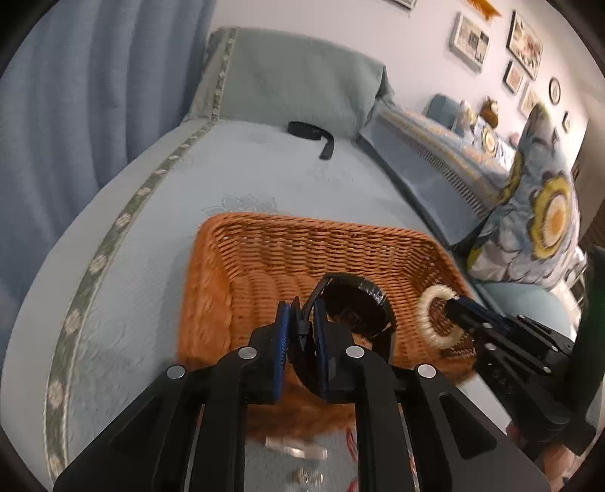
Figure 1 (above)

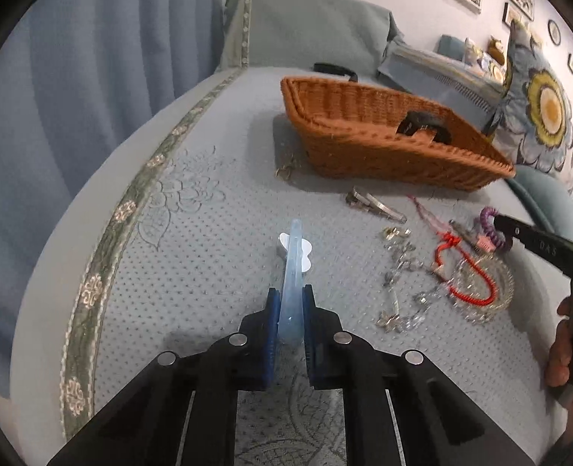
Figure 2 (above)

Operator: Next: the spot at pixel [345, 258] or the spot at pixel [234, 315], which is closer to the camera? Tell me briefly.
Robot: The spot at pixel [234, 315].
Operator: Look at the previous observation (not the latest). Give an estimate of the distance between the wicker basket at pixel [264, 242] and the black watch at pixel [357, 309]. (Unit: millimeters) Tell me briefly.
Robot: My estimate is 132mm.
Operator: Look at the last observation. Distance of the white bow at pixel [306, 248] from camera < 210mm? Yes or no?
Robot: yes
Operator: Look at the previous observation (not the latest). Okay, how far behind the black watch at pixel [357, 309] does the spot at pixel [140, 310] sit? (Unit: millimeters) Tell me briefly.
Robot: Roughly 52mm.
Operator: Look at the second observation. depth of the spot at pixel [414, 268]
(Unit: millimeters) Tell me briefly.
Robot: Roughly 150mm.
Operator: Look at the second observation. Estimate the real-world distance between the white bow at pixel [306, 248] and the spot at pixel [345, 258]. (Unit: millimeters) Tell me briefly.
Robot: I'd say 29mm.
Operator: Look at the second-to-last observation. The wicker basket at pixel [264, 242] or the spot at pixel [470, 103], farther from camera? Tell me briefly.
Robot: I'd go with the spot at pixel [470, 103].
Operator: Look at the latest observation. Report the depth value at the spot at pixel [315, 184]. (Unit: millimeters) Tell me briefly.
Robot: Somewhere near 206mm.
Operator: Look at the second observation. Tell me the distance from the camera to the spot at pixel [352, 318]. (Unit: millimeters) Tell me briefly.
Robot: Its depth is about 127mm.
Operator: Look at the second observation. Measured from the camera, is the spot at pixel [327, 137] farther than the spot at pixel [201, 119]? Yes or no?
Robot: no
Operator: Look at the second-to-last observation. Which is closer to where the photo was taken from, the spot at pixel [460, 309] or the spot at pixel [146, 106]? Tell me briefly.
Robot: Looks like the spot at pixel [460, 309].
